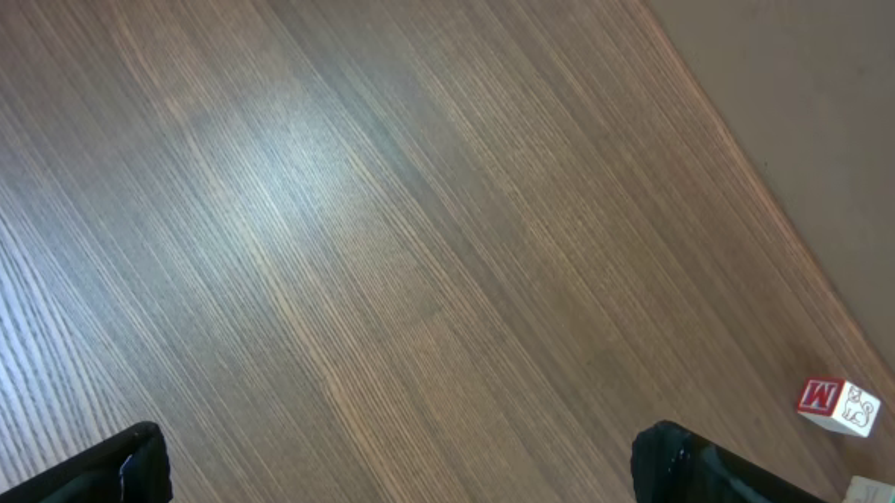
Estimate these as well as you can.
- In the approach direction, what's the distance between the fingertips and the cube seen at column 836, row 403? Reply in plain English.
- Along the tool axis, the cube seen at column 836, row 403 sits beyond the tool tip by 0.203 m.
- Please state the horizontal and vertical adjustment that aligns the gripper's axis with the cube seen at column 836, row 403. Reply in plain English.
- The alignment correction needed for the cube seen at column 836, row 403 in the gripper's frame is 0.306 m right and 0.164 m down.
